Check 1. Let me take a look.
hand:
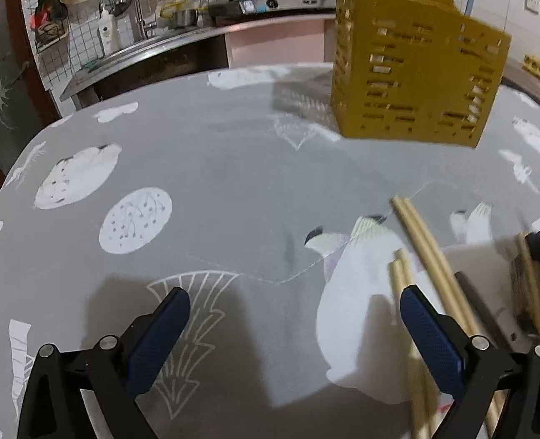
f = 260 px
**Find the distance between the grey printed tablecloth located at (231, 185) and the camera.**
0.177 meters

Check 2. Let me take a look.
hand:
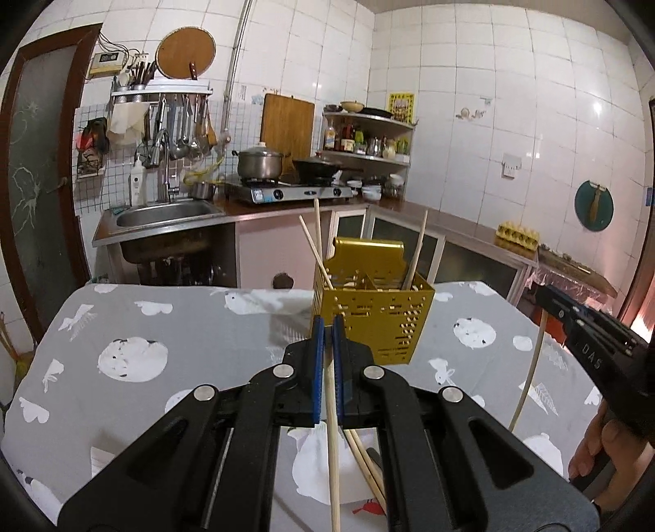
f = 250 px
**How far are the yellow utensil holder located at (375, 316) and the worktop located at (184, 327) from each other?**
0.296 meters

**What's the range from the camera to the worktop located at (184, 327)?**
0.353 meters

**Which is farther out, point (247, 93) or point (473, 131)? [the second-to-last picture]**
point (247, 93)

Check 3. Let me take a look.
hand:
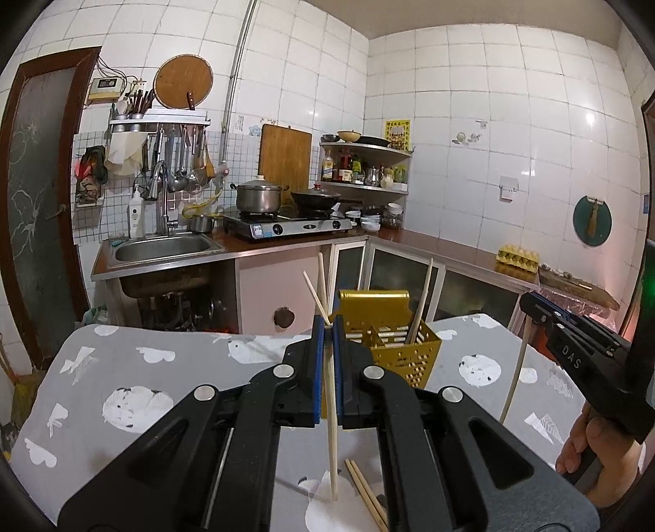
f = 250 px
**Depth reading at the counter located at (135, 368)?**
0.302 meters

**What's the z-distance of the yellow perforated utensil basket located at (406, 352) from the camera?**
0.289 meters

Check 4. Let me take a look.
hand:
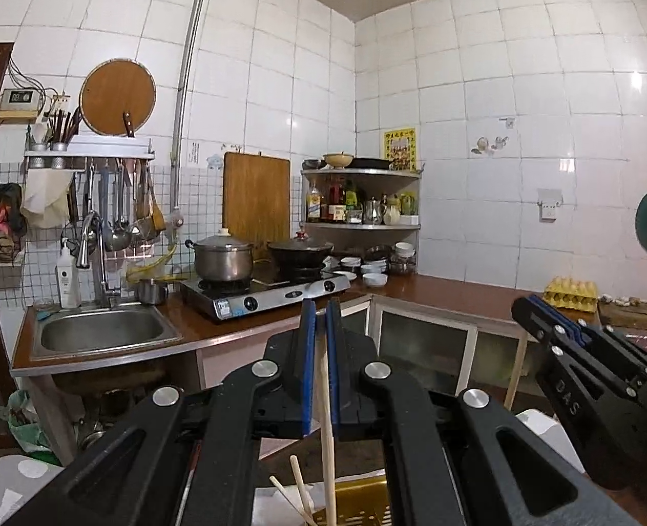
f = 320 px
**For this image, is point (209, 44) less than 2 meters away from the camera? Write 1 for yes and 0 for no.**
1

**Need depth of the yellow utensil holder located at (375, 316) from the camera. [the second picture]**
0.309 meters

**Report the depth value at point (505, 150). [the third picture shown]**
1.347 meters

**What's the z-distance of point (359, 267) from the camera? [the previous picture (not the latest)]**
1.680 meters

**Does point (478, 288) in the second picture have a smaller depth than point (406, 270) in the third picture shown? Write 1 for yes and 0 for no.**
1

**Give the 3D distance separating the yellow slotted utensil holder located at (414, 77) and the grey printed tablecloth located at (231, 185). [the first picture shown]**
0.166 meters

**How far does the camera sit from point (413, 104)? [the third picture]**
1.766 meters

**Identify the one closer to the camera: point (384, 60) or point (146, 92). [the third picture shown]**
point (146, 92)

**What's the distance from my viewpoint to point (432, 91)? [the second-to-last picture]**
1.615 meters

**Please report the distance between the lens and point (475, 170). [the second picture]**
1.543 meters

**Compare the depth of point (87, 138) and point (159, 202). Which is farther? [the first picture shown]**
point (87, 138)

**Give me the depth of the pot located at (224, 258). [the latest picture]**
1.167 meters

